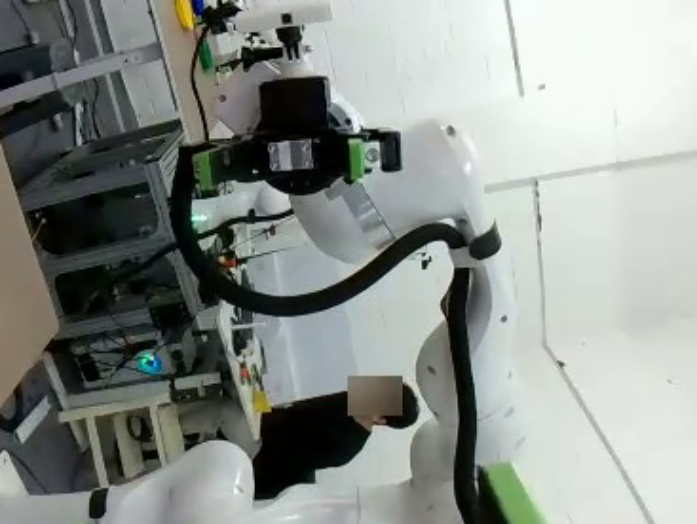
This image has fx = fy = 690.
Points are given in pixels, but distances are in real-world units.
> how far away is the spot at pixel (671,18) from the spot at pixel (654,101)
approx 0.44 m
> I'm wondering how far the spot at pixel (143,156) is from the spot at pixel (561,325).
Roughly 2.41 m.
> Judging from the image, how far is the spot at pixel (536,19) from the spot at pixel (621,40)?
About 0.45 m, straight-line.
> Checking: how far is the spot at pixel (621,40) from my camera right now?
Somewhere near 3.16 m.
